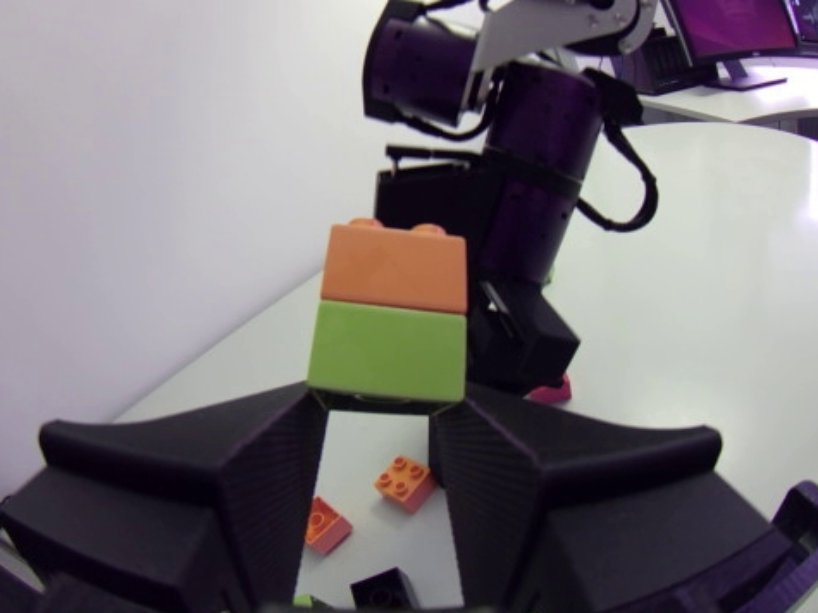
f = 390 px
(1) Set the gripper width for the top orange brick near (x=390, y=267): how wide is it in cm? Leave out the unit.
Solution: 1.8
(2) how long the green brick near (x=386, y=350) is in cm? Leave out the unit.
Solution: 3.3
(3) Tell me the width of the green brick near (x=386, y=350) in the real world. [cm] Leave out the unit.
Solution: 1.9
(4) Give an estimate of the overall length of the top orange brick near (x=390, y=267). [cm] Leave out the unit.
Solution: 3.2
